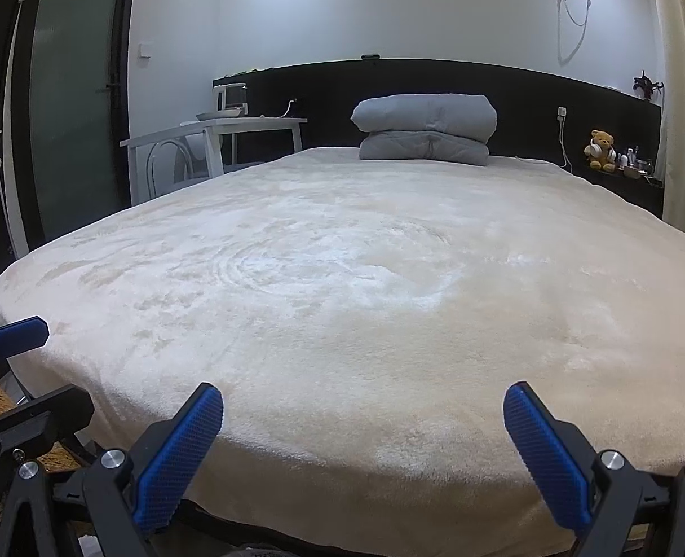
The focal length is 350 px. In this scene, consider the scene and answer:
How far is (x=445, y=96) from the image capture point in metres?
1.475

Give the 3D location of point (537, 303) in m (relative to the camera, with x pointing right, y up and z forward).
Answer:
(0.183, -0.022, 0.290)

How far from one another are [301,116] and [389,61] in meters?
0.654

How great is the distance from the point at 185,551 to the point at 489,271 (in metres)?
0.686

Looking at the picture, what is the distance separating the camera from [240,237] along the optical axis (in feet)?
1.601

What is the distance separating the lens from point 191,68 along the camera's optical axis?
1828 mm

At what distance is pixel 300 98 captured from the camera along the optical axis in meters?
2.003

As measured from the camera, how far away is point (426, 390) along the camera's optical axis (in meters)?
0.224

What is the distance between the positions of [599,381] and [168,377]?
0.344 metres

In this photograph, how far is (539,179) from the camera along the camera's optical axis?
1087mm

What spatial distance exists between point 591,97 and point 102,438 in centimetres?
250.9

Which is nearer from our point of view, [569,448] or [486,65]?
[569,448]

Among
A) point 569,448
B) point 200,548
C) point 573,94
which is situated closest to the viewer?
point 569,448

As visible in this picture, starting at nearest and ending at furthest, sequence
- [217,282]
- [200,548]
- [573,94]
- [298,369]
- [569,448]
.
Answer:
[569,448] < [298,369] < [217,282] < [200,548] < [573,94]

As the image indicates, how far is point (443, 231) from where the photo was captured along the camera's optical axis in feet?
1.573

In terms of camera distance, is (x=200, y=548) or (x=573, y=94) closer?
(x=200, y=548)

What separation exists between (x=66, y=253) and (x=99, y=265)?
157mm

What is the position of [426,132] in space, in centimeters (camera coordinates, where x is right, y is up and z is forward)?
(38.5, 68.6, 149.1)

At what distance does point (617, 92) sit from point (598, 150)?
18.98 inches

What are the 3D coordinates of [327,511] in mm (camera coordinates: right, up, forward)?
(-14, -176, 220)

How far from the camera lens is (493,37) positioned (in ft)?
5.188

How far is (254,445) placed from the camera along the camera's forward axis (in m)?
0.216

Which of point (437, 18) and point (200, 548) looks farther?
point (437, 18)
